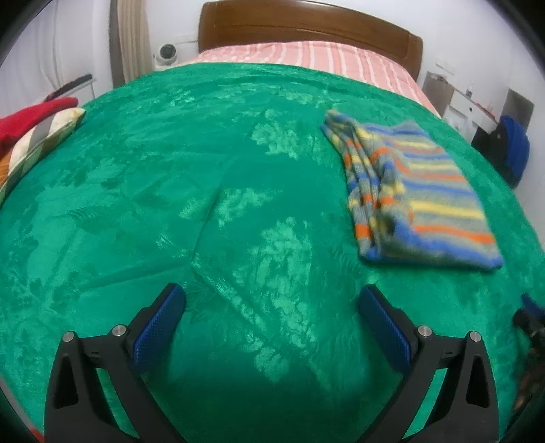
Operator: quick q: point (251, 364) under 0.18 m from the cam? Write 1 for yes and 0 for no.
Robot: 1
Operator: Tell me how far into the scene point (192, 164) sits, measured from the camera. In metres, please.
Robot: Approximately 0.20 m.
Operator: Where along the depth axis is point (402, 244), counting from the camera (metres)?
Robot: Approximately 0.11 m.
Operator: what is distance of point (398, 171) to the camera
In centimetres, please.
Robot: Approximately 15 cm.
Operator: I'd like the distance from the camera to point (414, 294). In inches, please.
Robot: Approximately 5 in.
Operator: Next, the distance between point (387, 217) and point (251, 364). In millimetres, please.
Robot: Approximately 119 mm.
